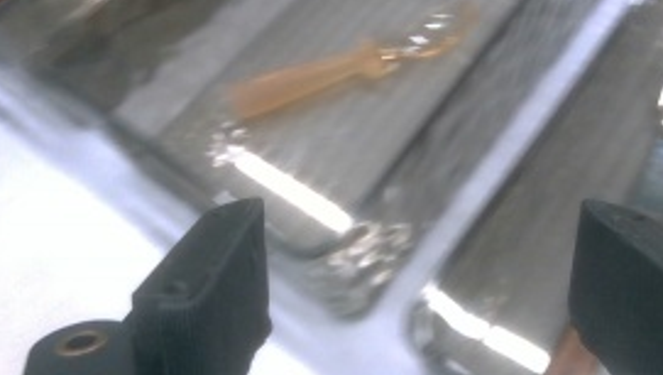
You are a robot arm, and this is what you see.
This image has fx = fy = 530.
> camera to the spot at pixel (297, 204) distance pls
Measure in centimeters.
~25.0 centimeters
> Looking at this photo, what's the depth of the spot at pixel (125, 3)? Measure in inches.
~10.8 inches
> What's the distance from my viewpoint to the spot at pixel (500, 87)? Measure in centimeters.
~20.6 centimeters
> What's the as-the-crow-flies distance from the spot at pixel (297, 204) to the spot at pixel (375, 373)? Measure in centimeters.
~8.5 centimeters
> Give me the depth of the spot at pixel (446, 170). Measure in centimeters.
~20.4 centimeters
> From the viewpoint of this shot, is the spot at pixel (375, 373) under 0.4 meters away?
yes
